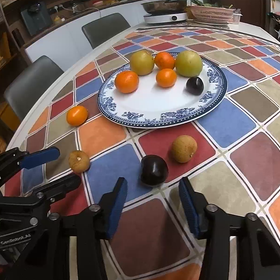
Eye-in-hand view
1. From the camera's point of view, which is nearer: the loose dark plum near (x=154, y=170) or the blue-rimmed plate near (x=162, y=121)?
loose dark plum
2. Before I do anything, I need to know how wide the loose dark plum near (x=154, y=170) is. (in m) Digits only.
0.025
